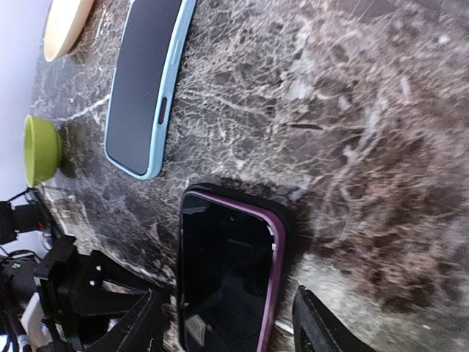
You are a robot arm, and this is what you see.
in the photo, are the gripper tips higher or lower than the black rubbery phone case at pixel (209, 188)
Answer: Lower.
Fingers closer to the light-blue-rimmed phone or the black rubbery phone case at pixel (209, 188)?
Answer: The black rubbery phone case.
